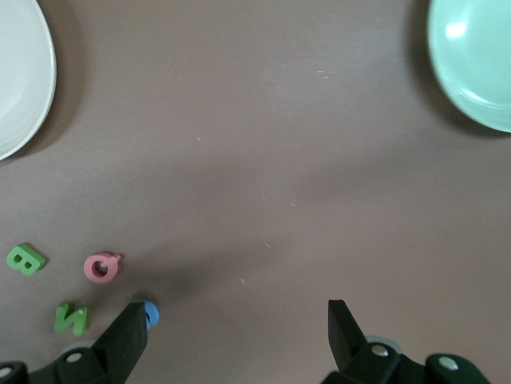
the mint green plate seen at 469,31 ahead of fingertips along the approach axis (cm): 13.6
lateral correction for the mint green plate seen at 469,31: right
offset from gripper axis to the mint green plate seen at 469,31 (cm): right by 20.5 / up by 19.2
